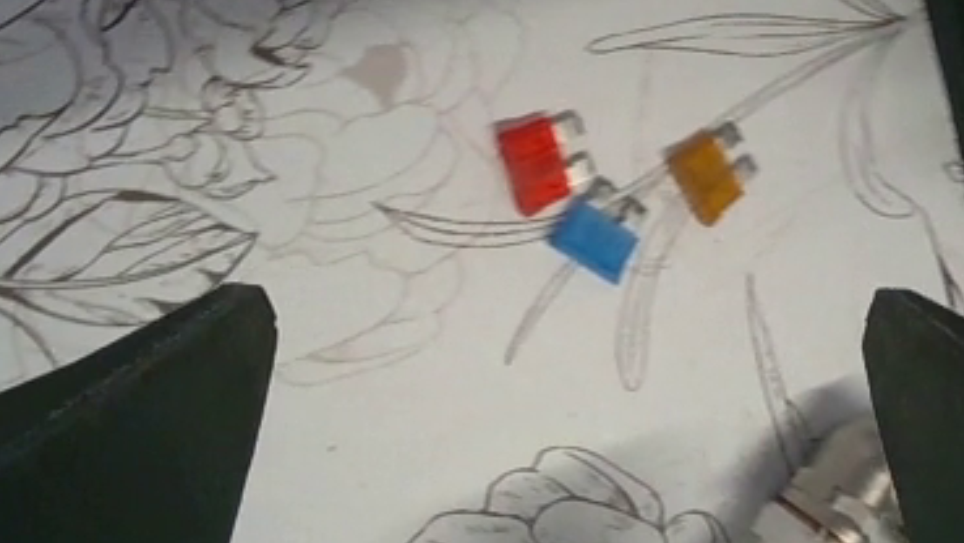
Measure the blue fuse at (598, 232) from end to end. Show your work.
Real span ≈ 1.7 cm
Edge pixels: (580, 264), (619, 199)
Apparent span = √((619 - 580)² + (264 - 199)²) = 76 px
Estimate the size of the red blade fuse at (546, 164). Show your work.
Real span ≈ 1.9 cm
Edge pixels: (535, 116), (555, 203)
Apparent span = √((555 - 535)² + (203 - 116)²) = 89 px
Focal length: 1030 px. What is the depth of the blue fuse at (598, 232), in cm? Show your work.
Distance from the camera = focal length · real span / apparent span = 1030 · 1.7 / 76 = 23.0 cm
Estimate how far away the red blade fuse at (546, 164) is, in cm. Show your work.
Distance from the camera = focal length · real span / apparent span = 1030 · 1.9 / 89 = 22.0 cm
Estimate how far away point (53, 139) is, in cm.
18.4
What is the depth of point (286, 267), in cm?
20.6
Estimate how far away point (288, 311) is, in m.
0.209
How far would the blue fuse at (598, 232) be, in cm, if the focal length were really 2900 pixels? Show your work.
Distance from the camera = focal length · real span / apparent span = 2900 · 1.7 / 76 = 64.9 cm
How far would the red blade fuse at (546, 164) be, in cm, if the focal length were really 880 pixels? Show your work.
Distance from the camera = focal length · real span / apparent span = 880 · 1.9 / 89 = 18.8 cm
